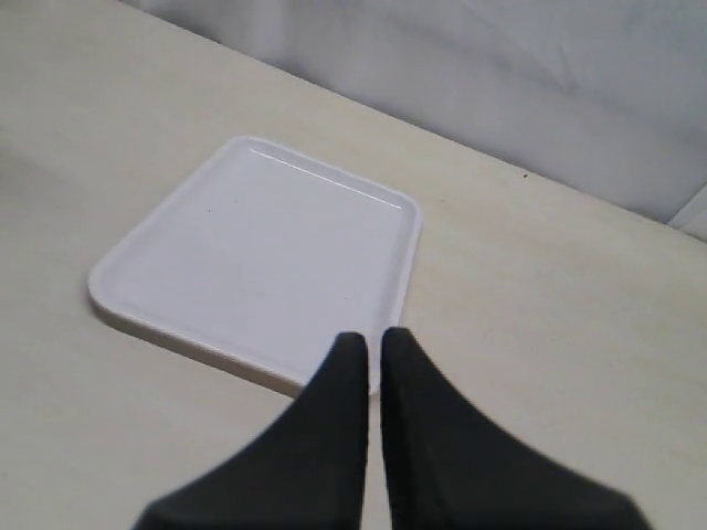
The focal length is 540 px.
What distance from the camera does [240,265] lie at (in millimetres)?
402

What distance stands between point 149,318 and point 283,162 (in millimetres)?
244

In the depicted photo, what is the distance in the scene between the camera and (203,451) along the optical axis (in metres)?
0.287

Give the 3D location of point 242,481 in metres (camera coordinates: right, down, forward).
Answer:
(-0.012, 0.027, 0.061)

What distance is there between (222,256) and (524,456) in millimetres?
356

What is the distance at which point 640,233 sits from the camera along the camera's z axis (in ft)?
2.251

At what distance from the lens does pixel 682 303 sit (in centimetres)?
58.0

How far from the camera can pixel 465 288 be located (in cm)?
47.4

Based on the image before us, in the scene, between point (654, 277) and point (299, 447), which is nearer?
point (299, 447)

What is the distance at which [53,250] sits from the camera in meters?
0.358

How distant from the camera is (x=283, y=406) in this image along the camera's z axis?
12.71 inches

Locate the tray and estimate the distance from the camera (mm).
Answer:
(255, 243), 428 mm

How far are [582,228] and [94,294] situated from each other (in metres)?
0.534

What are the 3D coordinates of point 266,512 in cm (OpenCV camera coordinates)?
(-0.8, 2.6, 5.2)

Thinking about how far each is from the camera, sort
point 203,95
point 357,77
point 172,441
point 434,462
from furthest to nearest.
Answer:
point 357,77 → point 203,95 → point 172,441 → point 434,462

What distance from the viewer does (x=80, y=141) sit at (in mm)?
455

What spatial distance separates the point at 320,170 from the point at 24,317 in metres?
0.294
